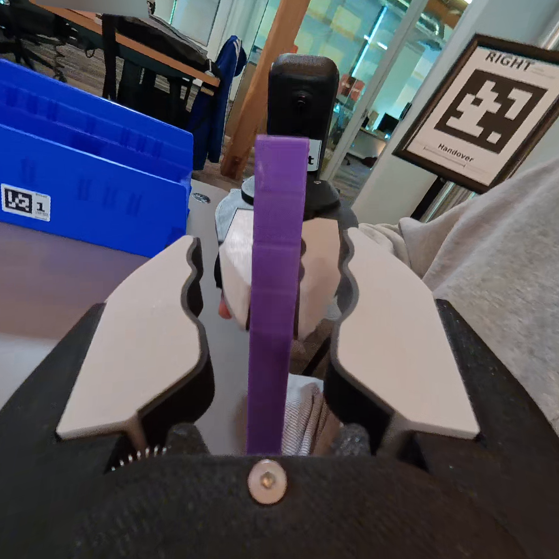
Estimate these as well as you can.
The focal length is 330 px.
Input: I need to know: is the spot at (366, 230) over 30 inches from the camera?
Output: nope
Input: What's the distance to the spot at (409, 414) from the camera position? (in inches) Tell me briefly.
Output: Measured from the camera, the spot at (409, 414) is 2.6 inches away.
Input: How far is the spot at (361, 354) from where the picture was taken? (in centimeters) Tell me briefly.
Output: The distance from the camera to the spot at (361, 354) is 7.7 centimeters.
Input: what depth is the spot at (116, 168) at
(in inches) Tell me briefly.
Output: Relative to the camera, the spot at (116, 168) sits at a depth of 11.5 inches.
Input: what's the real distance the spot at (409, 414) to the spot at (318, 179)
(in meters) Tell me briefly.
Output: Taking depth into account, the spot at (409, 414) and the spot at (318, 179) are 0.226 meters apart.
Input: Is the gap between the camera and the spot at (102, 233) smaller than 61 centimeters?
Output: yep
